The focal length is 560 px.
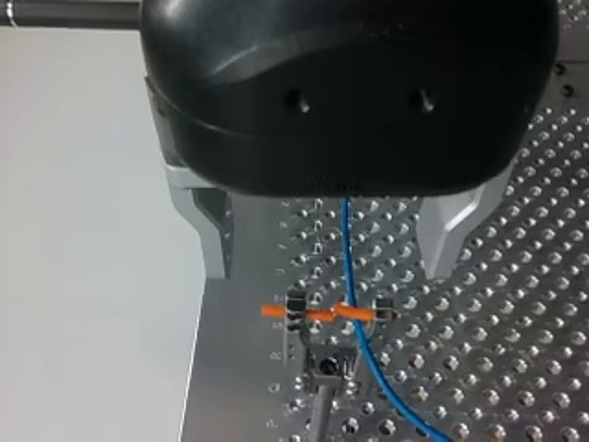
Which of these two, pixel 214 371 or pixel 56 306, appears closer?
pixel 214 371

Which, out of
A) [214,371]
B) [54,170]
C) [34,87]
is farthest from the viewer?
[34,87]

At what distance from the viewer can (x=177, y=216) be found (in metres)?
0.416

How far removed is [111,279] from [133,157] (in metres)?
0.118

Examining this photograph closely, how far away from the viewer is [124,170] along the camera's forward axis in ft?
1.463

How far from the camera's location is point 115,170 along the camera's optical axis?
44.6cm

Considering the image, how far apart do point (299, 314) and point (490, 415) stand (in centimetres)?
20.0

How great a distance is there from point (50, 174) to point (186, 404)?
23.2 centimetres

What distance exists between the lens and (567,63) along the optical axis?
0.513 metres

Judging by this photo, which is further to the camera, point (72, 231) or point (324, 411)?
point (72, 231)

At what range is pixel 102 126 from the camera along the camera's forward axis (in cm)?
47.8

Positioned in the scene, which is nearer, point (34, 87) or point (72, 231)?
point (72, 231)

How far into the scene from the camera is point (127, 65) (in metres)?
0.530

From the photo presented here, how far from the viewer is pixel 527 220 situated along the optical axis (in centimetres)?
40.1

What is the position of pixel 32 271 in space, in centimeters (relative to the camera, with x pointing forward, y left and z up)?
(38.4, 18.1, -3.5)

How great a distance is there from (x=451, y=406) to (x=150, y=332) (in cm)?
18.8

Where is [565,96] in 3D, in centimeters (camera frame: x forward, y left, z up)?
(48.4, -23.1, 10.5)

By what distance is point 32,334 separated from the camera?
0.353 meters

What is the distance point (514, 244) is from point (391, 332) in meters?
0.114

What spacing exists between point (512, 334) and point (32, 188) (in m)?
0.361

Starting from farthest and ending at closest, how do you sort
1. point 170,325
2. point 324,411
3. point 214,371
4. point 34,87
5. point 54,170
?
point 34,87
point 54,170
point 170,325
point 214,371
point 324,411

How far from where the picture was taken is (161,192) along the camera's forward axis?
0.431 metres

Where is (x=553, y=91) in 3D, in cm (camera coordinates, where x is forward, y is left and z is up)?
(48.8, -22.2, 11.1)
